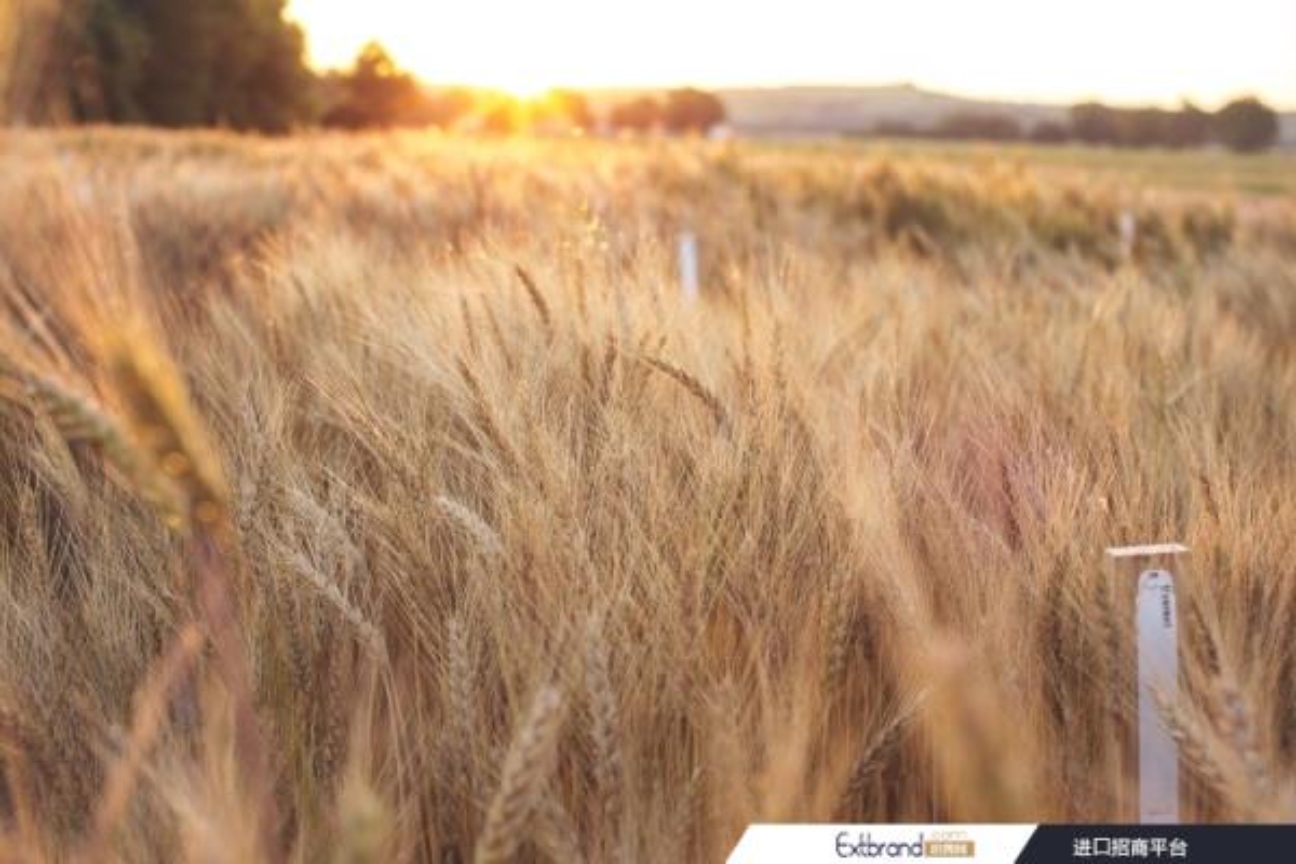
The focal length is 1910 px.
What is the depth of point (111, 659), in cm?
223.2
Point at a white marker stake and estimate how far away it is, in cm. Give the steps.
Location: (1148, 677)
Opposite edges: (1148, 545), (1148, 821)
Apparent size = 821 - 545 = 276 px
True size ~ 28.0 cm
Depth = focal length * true size / apparent size = 1910 * 28.0 / 276 = 193.8 cm
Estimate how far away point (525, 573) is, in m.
2.18
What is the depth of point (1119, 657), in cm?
201.3
